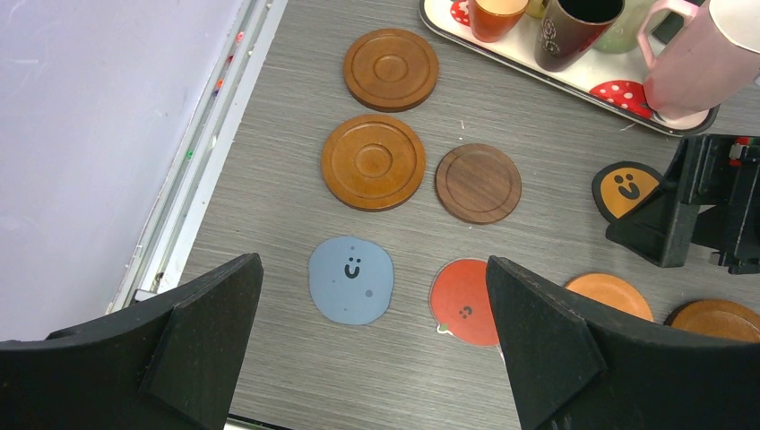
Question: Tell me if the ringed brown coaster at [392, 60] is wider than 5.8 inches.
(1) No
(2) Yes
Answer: (1) No

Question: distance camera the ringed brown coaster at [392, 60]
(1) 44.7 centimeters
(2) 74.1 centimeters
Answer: (1) 44.7 centimeters

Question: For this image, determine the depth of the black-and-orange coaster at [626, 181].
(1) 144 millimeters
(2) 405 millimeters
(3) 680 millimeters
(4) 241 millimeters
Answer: (2) 405 millimeters

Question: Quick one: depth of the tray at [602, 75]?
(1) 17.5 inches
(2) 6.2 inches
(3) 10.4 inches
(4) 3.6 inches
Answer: (1) 17.5 inches

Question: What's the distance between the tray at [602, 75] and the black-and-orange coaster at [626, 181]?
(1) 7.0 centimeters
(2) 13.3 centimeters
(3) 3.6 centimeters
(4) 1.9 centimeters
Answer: (2) 13.3 centimeters

